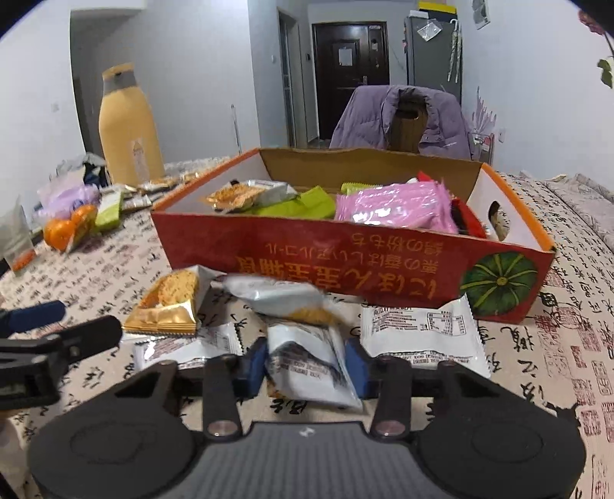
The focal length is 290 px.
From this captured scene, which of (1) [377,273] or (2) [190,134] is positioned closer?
(1) [377,273]

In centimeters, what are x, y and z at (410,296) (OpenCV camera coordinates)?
(7.4, 1.4, 19.7)

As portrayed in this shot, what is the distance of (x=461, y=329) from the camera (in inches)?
6.72

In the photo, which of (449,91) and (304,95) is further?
(304,95)

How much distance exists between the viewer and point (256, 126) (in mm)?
2482

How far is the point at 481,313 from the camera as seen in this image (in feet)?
0.610

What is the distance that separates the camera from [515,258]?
0.492 ft

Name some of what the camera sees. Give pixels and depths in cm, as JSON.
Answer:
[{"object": "white packet", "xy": [422, 332], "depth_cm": 16.9}, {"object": "red box", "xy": [345, 265], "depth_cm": 19.7}, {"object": "crinkled silver-white snack packet", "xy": [307, 359], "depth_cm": 13.3}]

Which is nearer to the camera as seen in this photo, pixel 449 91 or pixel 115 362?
pixel 115 362

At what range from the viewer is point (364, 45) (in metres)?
3.285

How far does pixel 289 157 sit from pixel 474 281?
12.34 inches

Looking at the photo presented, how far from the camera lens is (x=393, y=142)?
1.045 meters

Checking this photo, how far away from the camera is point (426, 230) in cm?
16.2

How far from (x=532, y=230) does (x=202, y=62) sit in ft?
10.278

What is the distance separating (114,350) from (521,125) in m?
1.800

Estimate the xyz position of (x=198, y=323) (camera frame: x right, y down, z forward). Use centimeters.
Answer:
(-7.3, 3.1, 17.8)

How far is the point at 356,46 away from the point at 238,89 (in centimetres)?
251.1

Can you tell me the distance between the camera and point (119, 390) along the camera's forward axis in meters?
0.064
